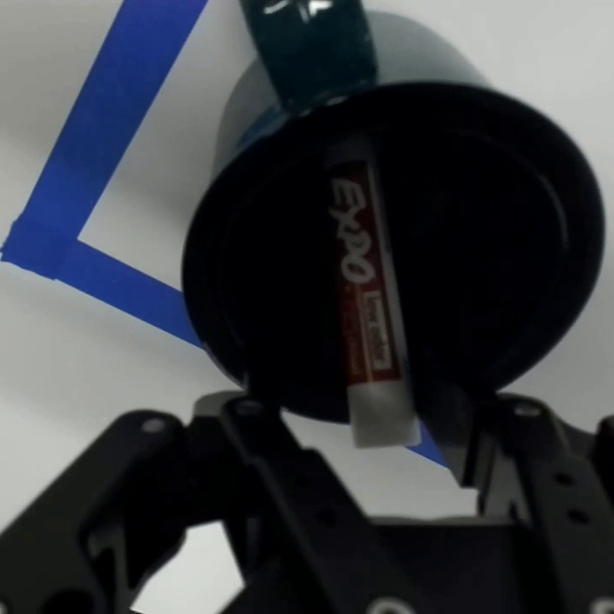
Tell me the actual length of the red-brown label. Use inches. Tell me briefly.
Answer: Roughly 2.5 inches at its longest.
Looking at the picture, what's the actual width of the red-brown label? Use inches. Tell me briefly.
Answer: 0.5 inches
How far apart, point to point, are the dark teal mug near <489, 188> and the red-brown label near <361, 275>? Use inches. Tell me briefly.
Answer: 1.7 inches
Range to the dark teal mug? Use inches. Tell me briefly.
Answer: About 6.9 inches from the camera.
